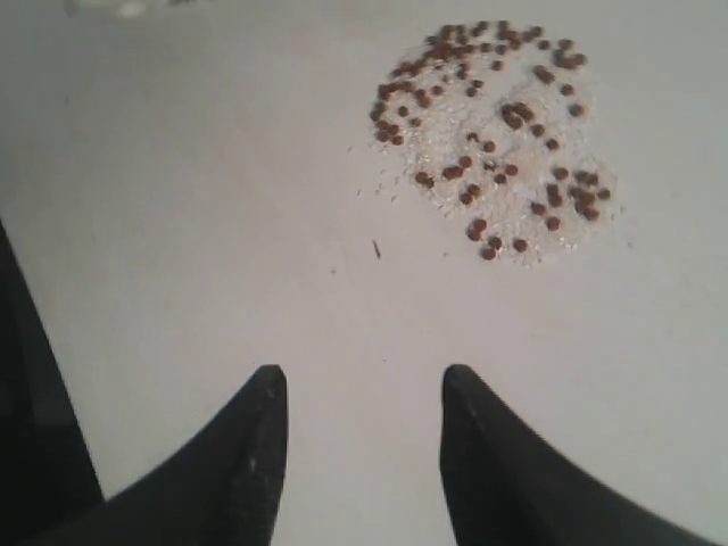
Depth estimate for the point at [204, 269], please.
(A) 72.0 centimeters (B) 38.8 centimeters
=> B
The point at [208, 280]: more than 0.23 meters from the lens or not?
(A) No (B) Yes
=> B
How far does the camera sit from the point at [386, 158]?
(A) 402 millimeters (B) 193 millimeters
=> A
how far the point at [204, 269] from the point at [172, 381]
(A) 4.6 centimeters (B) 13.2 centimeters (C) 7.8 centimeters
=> C
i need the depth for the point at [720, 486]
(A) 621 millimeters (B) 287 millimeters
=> B
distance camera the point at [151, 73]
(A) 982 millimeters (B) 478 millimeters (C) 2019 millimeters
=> B
